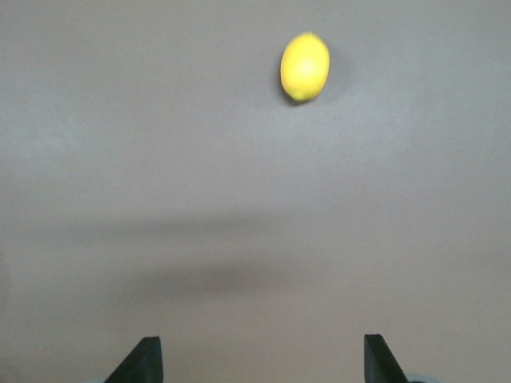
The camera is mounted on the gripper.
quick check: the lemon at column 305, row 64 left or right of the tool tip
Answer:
right
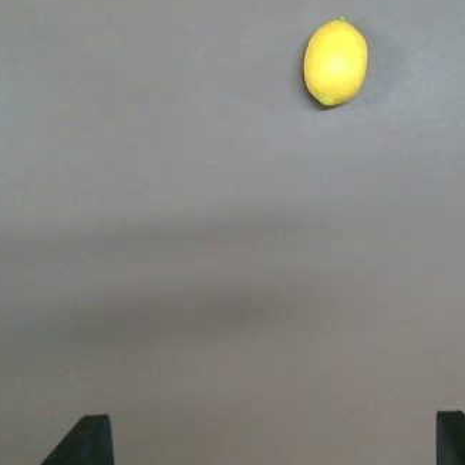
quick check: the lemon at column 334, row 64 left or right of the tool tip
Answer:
right
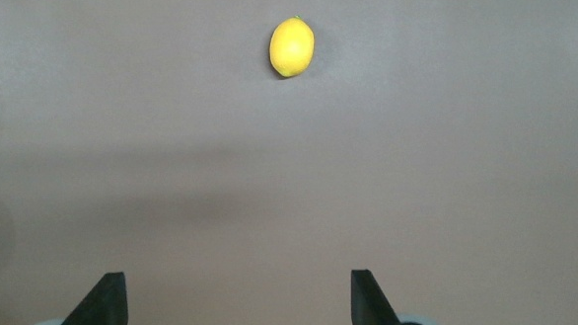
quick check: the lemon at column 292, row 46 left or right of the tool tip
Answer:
right
